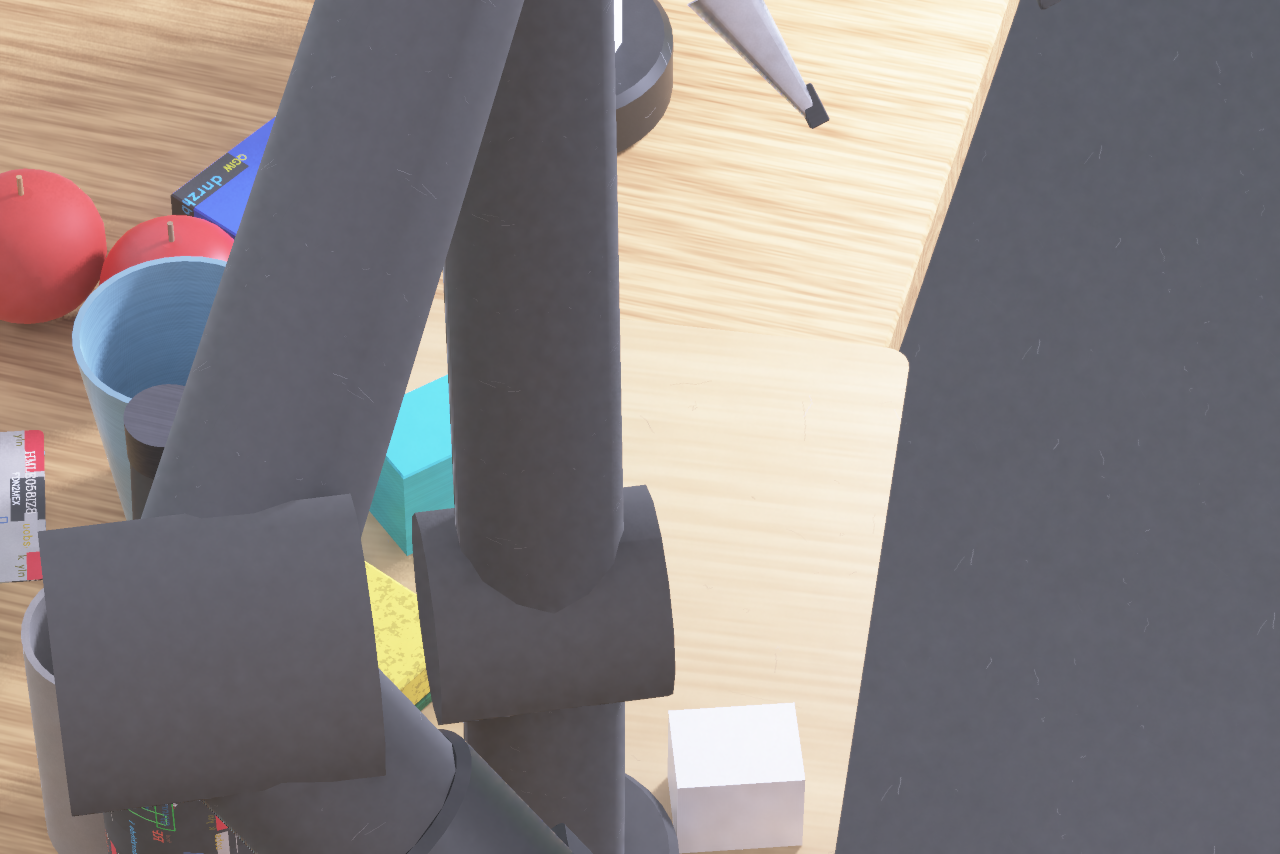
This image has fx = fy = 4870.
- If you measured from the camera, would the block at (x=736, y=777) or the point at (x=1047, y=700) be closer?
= block at (x=736, y=777)
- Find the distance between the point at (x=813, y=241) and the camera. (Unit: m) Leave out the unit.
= 2.17
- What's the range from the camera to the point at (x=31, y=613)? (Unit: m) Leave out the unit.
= 1.86
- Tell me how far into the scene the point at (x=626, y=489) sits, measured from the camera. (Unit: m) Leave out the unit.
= 1.78
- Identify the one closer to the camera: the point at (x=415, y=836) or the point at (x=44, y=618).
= point at (x=415, y=836)
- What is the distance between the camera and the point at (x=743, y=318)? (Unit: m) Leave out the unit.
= 2.14
